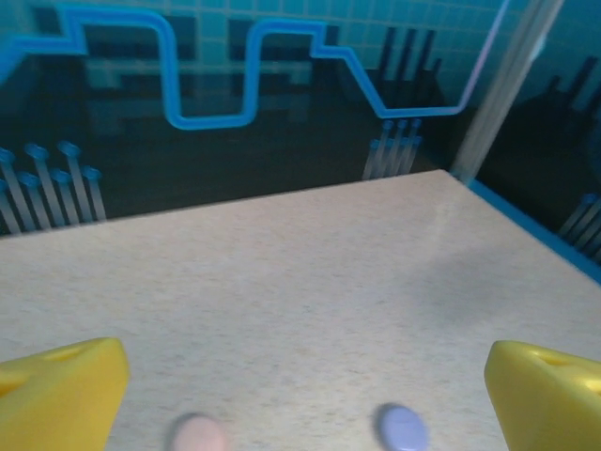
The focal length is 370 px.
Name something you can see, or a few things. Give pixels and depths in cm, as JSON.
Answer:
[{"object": "blurred pink case", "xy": [198, 435], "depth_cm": 33.4}]

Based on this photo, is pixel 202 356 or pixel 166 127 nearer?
pixel 202 356

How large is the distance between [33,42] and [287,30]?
311 millimetres

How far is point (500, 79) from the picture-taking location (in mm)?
747

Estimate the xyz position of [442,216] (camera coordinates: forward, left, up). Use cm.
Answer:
(71.1, -27.7, 1.6)

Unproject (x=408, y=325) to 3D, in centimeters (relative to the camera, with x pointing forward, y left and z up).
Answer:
(49.1, -14.6, -13.5)

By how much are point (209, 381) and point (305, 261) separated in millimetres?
227

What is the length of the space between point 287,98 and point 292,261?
0.849 feet

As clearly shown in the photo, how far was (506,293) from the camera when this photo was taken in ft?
1.861

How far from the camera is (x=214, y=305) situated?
47.2 cm

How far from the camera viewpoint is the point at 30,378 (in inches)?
2.71

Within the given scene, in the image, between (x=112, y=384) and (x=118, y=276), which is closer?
(x=112, y=384)

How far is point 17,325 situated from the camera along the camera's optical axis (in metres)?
0.411

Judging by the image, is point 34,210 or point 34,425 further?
point 34,210

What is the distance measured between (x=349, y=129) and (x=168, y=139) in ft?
1.051

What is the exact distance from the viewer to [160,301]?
1.526ft

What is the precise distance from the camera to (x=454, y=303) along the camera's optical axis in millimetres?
534

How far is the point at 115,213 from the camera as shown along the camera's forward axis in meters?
0.567
